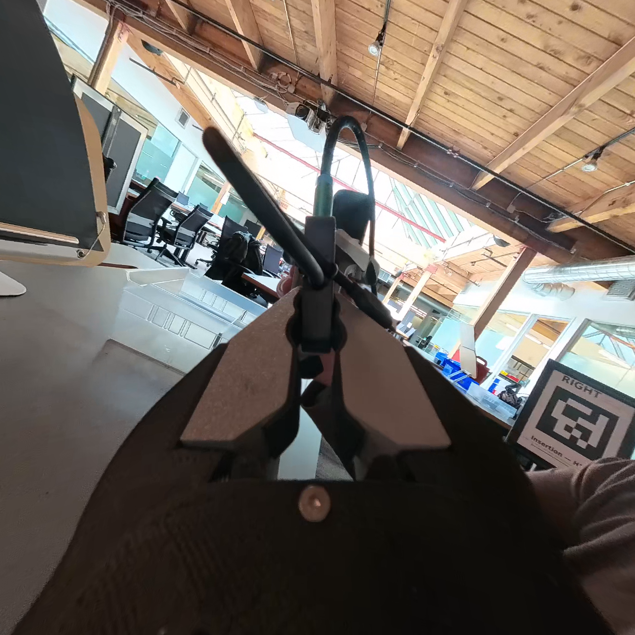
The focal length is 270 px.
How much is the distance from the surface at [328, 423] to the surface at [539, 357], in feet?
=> 19.9
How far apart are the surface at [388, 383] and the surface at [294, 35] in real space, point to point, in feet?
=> 16.1
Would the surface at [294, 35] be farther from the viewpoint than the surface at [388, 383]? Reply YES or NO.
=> YES
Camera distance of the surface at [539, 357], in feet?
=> 15.9
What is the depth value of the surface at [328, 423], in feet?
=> 1.1
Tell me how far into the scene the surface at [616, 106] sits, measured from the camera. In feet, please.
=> 7.5
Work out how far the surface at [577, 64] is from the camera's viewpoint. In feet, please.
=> 7.1
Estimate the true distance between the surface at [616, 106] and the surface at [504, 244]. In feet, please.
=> 7.3
